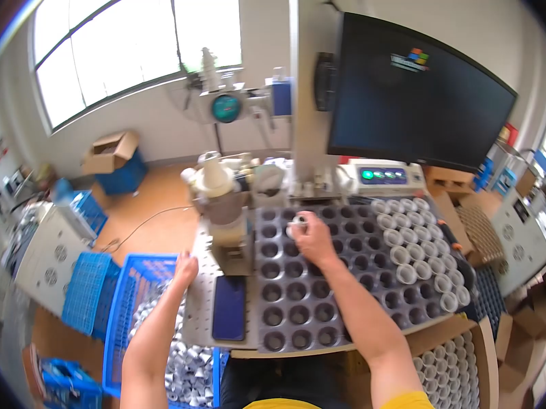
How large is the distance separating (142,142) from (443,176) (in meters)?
3.340

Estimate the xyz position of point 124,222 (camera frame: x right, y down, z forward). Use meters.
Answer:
(-1.562, 0.169, 1.798)

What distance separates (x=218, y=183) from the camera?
339 millimetres

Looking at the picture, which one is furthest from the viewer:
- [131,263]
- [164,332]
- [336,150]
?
[131,263]

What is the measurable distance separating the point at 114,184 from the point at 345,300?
253.7cm

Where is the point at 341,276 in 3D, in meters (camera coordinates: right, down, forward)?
(0.133, 0.139, 0.375)

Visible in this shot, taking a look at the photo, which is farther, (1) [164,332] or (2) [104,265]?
(2) [104,265]

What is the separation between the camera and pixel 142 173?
194.2 cm

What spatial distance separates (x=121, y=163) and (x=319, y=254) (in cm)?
224.6

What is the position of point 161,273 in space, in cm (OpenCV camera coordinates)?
(-69.5, 41.5, 111.3)

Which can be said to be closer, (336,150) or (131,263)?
(336,150)

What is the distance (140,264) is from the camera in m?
1.035

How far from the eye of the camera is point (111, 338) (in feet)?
2.073

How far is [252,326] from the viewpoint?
0.391 meters

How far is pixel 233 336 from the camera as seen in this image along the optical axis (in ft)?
1.260

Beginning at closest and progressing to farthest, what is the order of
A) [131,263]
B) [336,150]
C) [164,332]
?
[164,332] → [336,150] → [131,263]

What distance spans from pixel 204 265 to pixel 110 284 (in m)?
1.066

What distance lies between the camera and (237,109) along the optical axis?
525 millimetres

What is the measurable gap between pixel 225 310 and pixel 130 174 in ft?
7.131

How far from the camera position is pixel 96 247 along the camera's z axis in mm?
1314

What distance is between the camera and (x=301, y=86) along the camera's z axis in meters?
0.419

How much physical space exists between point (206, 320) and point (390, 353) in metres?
0.394
